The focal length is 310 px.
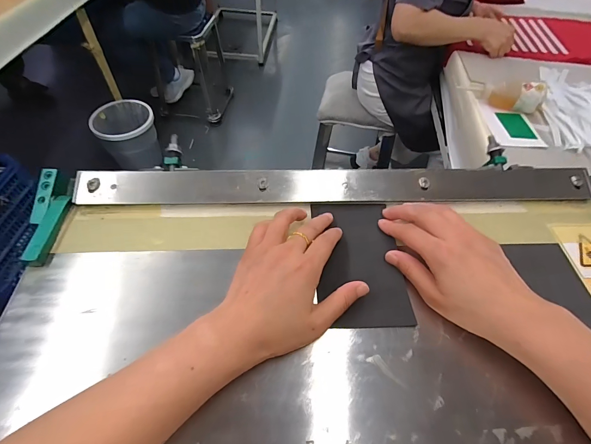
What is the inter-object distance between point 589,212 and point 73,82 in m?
2.01

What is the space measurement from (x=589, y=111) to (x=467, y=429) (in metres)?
0.74

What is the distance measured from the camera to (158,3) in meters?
1.42

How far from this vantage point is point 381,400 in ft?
0.81

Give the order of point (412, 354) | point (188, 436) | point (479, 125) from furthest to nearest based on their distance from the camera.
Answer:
point (479, 125) → point (412, 354) → point (188, 436)

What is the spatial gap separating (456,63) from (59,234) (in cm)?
93.7

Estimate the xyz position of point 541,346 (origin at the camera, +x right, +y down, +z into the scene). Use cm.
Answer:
(17.7, 8.9, 22.6)

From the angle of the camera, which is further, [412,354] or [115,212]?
[115,212]

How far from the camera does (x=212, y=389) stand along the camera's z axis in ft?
0.74

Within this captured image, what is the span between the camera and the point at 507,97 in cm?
67.1

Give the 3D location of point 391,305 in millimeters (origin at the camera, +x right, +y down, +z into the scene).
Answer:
(87, 75, 285)

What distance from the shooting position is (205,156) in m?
1.76

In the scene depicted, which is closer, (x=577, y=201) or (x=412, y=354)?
(x=412, y=354)

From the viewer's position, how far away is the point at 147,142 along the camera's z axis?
1529 millimetres

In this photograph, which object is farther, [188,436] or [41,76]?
[41,76]

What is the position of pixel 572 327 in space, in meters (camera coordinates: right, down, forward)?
(0.205, 0.078, 0.233)

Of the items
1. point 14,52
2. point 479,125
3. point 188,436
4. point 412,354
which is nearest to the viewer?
point 188,436

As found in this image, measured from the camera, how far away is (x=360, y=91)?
1088 millimetres

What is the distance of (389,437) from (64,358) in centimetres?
30.2

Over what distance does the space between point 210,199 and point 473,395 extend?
0.991 ft

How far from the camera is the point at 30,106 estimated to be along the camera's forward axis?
189.2 cm

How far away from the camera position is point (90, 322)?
33.3 cm

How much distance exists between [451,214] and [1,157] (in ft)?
4.73
